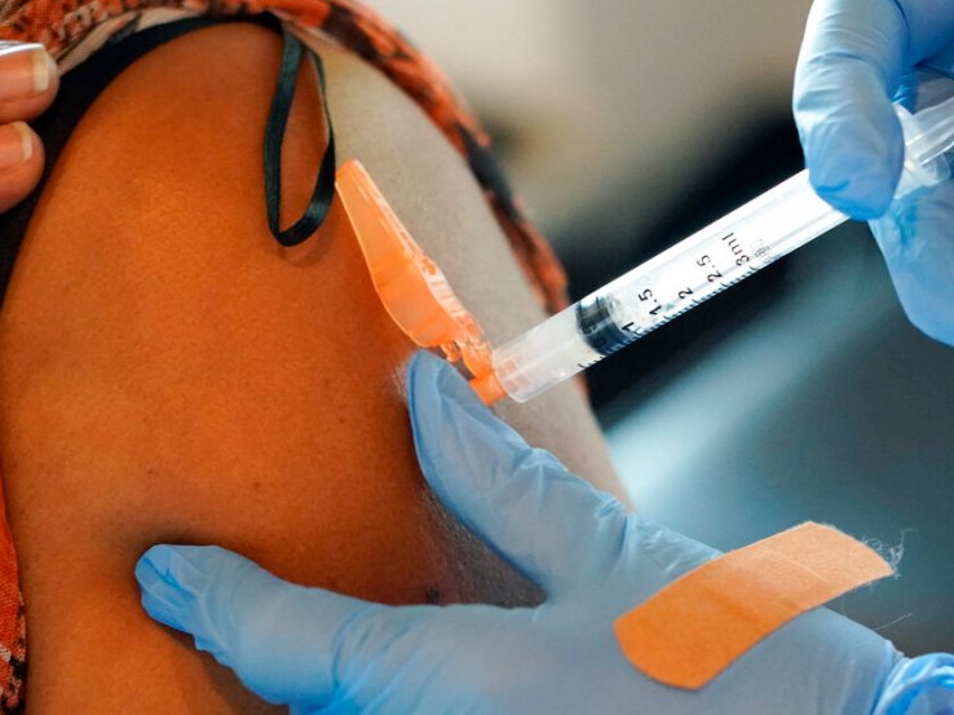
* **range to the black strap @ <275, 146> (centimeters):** 33.7
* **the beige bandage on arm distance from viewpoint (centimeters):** 31.0
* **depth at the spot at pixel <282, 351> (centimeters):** 32.7
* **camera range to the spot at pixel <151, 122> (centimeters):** 33.7
